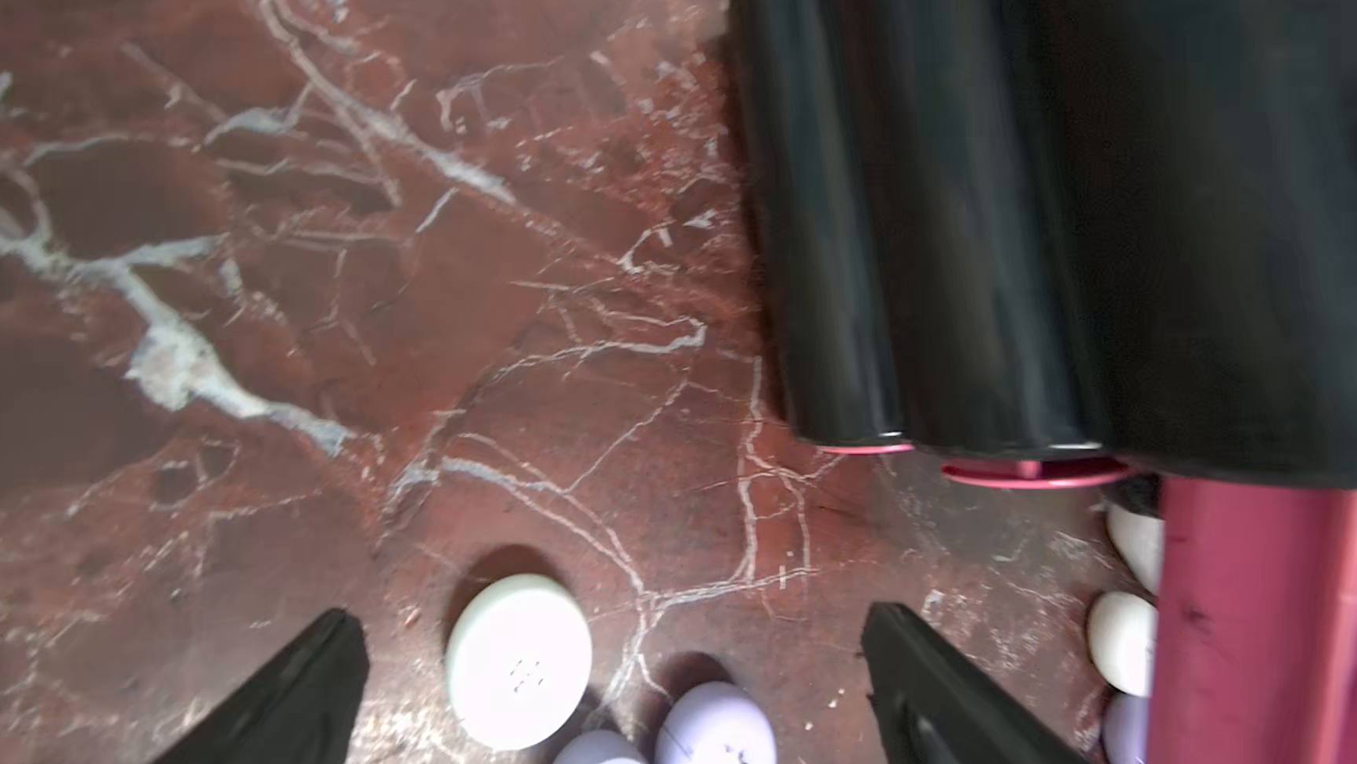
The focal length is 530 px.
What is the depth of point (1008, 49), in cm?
14.8
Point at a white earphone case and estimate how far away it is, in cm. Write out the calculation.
Pixel: (518, 661)
Opposite edges: (446, 667), (591, 657)
Size in pixels = √((591 - 446)² + (667 - 657)²) = 145 px
Real size ≈ 4.9 cm
Distance = focal length × real size / size in pixels = 530 × 4.9 / 145 = 17.9 cm
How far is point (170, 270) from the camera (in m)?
0.168
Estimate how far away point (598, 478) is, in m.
0.212
